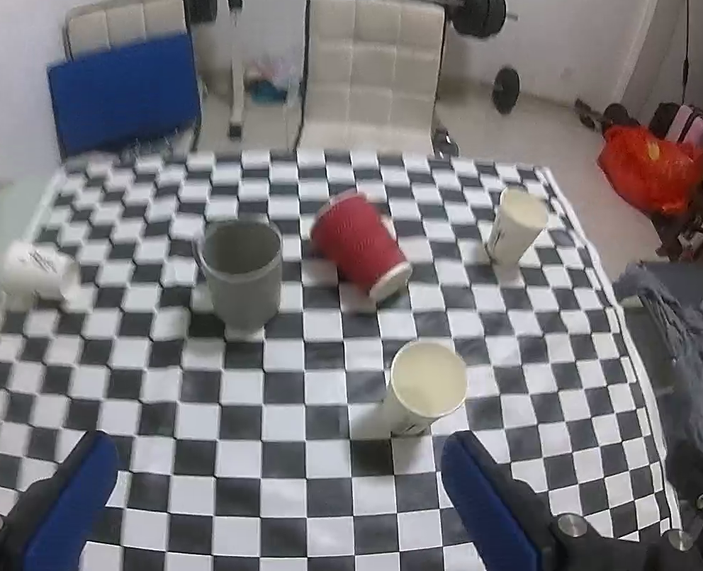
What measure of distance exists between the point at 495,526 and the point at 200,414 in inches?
15.94

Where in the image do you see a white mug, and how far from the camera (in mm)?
[39,271], 446 mm

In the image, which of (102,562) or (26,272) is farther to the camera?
(26,272)

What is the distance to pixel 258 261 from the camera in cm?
49.2

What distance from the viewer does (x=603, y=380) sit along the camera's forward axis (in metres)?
0.525

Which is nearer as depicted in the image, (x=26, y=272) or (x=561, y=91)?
(x=26, y=272)

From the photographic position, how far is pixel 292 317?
520 mm

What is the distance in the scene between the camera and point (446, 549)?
37.9cm

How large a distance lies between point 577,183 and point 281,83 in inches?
67.14

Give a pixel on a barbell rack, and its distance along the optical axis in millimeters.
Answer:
(236,15), 1752 millimeters

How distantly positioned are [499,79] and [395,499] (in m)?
2.693

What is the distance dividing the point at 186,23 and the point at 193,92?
0.779 ft

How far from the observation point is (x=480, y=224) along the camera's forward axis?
26.29 inches

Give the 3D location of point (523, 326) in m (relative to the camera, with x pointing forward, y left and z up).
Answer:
(0.559, -0.235, -0.052)

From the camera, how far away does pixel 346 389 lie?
47.4 cm

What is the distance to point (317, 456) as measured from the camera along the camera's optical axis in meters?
0.423

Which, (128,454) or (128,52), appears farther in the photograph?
(128,52)

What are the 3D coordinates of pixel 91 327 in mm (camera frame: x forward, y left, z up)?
(471, 320, -50)

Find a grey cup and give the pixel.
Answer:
[241, 274]

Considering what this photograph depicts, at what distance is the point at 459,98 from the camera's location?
252.7cm

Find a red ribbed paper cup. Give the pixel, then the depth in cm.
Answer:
(361, 244), 51.4 cm

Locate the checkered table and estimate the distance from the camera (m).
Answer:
(273,503), 0.387 m

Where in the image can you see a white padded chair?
(370, 72)
